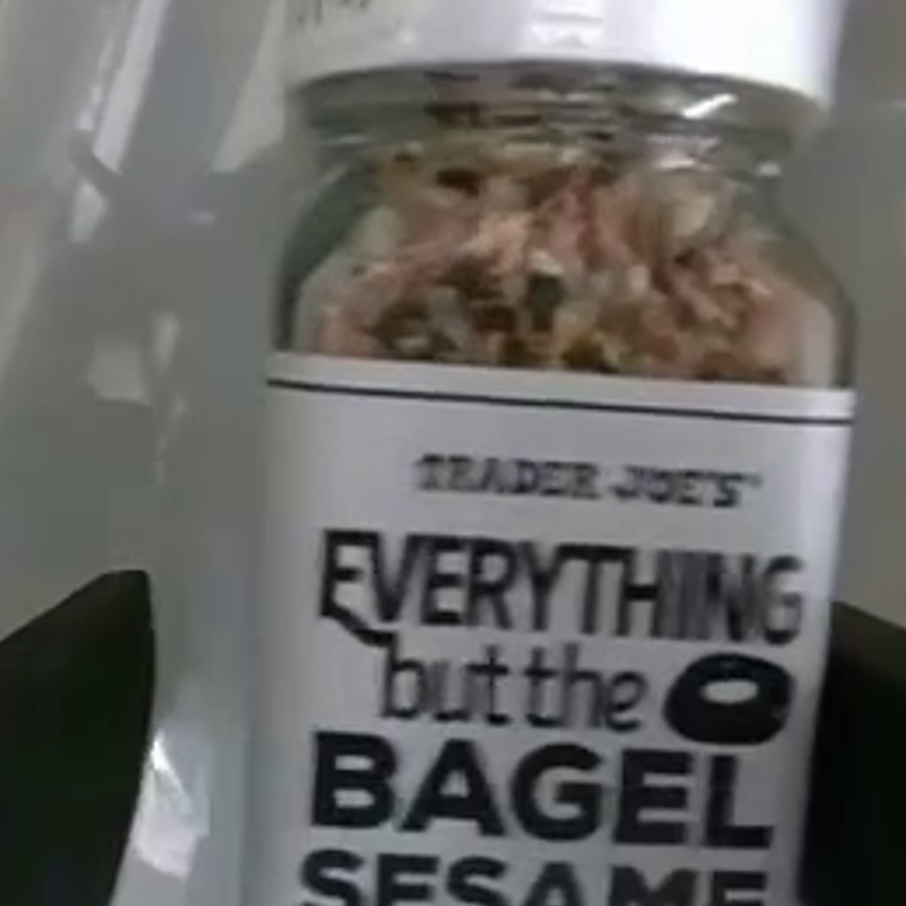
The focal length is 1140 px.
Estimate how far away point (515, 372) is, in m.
0.078
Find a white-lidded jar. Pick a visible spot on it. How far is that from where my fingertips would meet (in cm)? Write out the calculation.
Where the fingertips would meet: pixel (443, 619), depth ≈ 10.9 cm
White-lidded jar: pixel (557, 379), depth ≈ 7.8 cm
Ahead = object depth - fingertip depth = 7.8 - 10.9 = -3.1 cm
Right of the fingertips ≈ 0.5 cm
Down from the fingertips ≈ -2.2 cm
Straight-line distance = √(ahead² + right² + down²) = √((-3.1)² + 0.5² + (-2.2)²) = 3.8 cm
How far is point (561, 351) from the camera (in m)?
0.078
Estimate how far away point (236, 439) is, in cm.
11.7
